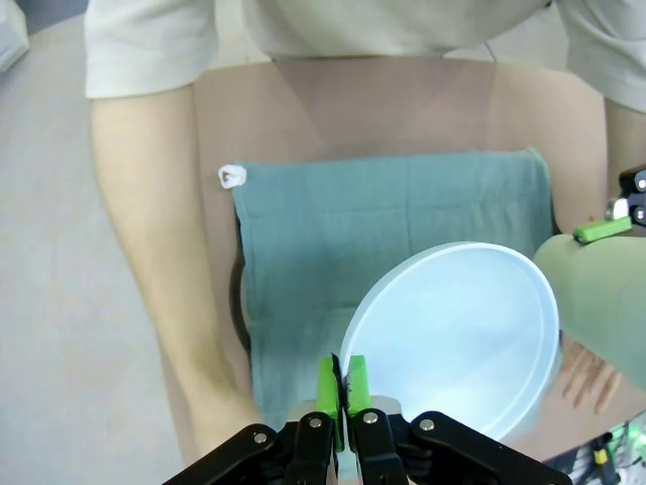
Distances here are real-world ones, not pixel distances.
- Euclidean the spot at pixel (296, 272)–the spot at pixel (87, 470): 133.9 centimeters
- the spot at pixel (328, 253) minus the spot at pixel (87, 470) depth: -61.4 centimeters
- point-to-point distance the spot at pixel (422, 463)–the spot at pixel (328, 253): 32.0 centimeters
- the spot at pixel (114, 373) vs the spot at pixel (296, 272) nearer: the spot at pixel (296, 272)
